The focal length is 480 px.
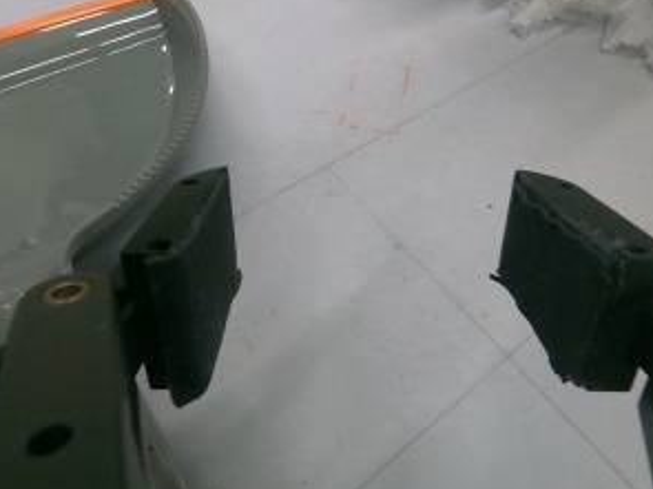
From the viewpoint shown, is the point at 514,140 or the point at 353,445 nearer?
the point at 353,445

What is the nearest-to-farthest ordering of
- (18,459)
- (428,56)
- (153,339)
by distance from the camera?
(18,459)
(153,339)
(428,56)

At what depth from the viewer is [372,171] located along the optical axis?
7.23 inches

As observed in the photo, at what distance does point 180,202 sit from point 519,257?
72 millimetres

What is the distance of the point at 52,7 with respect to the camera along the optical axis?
229 millimetres

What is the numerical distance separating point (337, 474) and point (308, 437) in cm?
1.3

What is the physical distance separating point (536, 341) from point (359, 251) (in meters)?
0.064

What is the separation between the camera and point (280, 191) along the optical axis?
0.178 meters

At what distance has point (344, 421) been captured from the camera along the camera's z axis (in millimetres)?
136

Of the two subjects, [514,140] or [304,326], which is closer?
[304,326]

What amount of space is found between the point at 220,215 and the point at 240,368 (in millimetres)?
61

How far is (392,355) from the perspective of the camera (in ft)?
0.481

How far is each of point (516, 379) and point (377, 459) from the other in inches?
1.93

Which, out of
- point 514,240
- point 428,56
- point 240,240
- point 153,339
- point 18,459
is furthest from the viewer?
point 428,56

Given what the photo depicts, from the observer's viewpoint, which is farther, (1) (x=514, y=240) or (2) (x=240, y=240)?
(2) (x=240, y=240)

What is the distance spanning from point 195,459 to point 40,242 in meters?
0.091

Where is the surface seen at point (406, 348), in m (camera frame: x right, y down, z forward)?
(0.025, 0.032, 0.148)

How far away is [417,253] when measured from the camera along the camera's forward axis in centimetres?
16.6

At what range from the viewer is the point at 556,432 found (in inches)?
5.34

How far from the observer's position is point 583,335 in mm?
82

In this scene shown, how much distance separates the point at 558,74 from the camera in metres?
0.215

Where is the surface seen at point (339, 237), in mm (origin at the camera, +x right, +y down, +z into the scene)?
(5, -2, 168)

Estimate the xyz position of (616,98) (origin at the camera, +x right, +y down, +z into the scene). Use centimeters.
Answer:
(12.8, -6.4, 20.7)
